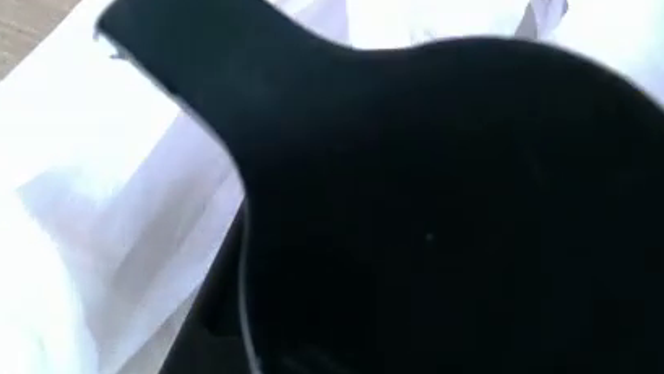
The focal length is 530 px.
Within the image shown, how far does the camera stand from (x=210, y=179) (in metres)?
0.245

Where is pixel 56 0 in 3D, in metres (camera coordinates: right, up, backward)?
(-0.181, 0.122, -0.347)

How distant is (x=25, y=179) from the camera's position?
0.208 meters

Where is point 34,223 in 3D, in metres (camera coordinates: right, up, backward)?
(-0.123, -0.015, -0.217)

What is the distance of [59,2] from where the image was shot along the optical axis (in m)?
0.346

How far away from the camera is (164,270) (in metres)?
0.242

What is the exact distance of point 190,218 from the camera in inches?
9.58

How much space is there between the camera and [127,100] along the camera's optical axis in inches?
8.69

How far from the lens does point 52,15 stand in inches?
13.54

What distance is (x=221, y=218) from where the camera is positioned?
24.8 centimetres

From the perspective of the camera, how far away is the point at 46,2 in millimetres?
349
